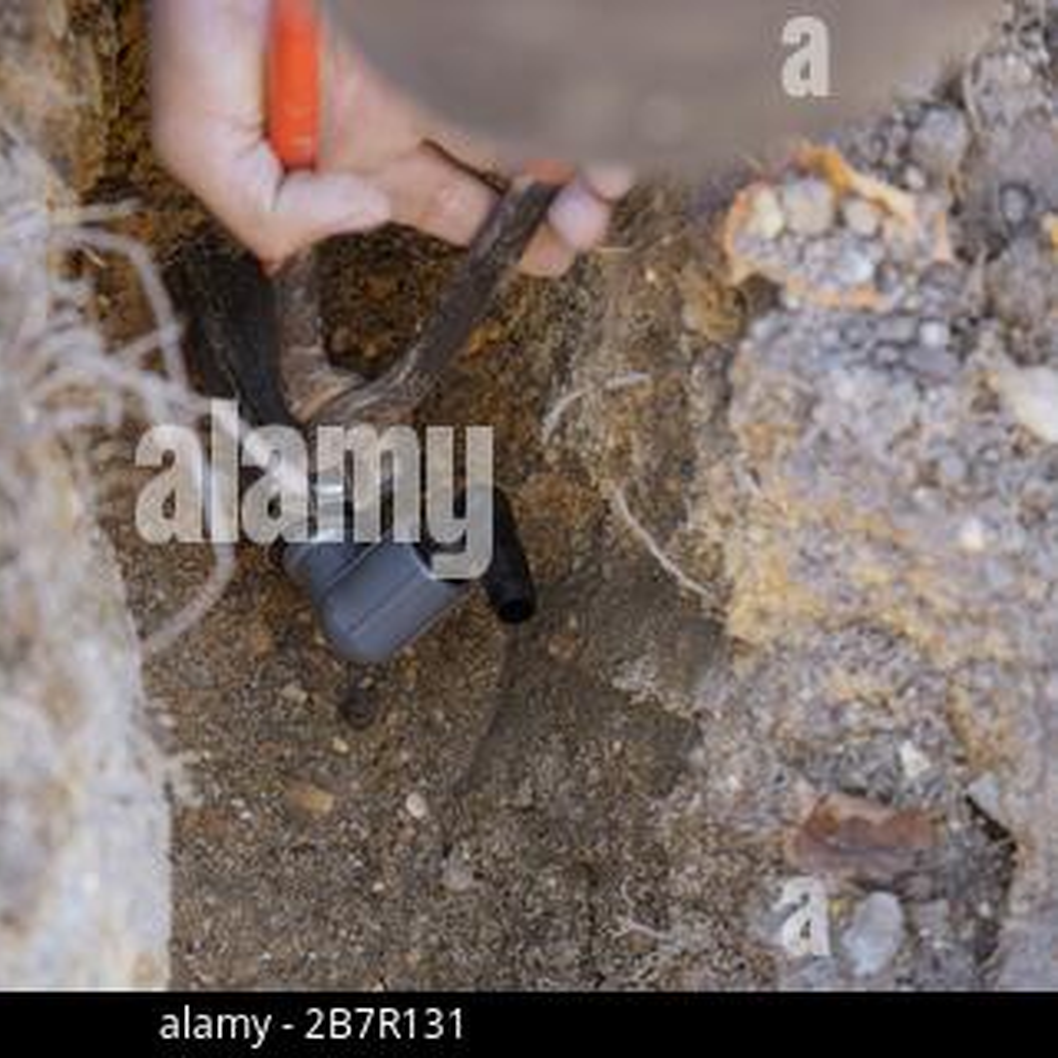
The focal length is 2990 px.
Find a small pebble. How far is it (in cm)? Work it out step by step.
Pixel: (874, 934)
Edges: (861, 976), (887, 894)
Size in pixels = sqrt((887 - 861)^2 + (976 - 894)^2) = 86 px
True size: about 3.3 cm
Distance = focal length * true size / size in pixels = 2990 * 3.3 / 86 = 114.7 cm
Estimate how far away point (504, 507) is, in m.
1.25
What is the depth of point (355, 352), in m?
1.32
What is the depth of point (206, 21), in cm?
117.5
